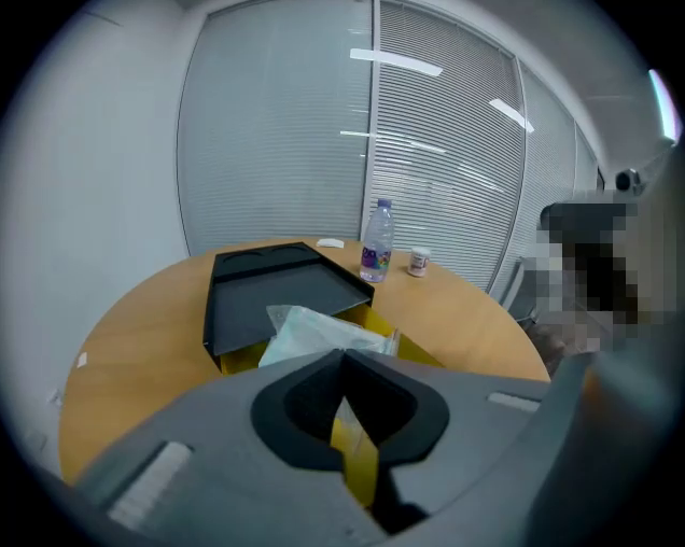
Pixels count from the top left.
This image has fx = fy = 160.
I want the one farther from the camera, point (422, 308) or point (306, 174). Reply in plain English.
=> Point (306, 174) is the farther one.
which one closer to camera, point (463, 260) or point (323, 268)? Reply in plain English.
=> Should be point (323, 268).
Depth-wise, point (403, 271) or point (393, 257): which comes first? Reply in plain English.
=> point (403, 271)
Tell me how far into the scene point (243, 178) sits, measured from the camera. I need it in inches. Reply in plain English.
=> It's 26.1 inches away.
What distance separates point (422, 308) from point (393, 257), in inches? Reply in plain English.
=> I'd say 12.4 inches.
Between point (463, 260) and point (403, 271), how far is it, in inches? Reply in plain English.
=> ~30.7 inches
